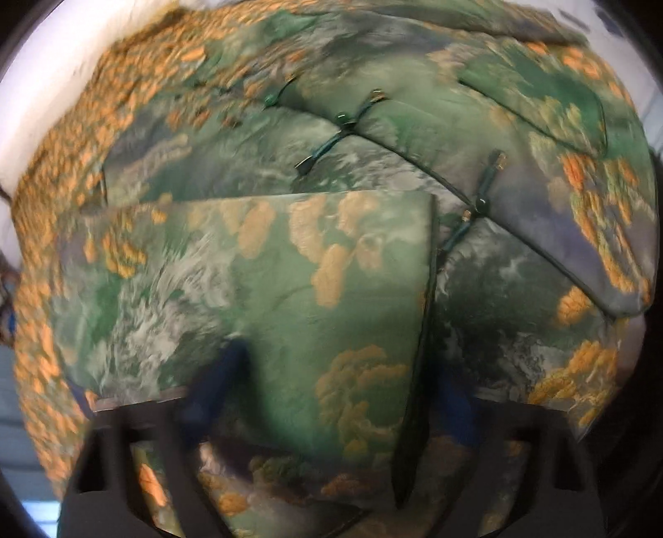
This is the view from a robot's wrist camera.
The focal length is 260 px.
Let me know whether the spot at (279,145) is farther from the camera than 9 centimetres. yes
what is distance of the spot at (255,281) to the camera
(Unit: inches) 4.8 inches, roughly.
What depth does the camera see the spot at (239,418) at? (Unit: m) 0.105 metres, roughly.
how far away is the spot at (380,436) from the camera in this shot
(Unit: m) 0.087 metres, roughly.
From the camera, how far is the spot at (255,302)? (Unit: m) 0.119 metres or so.
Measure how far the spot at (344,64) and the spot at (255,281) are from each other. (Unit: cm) Around 19.1 centimetres.
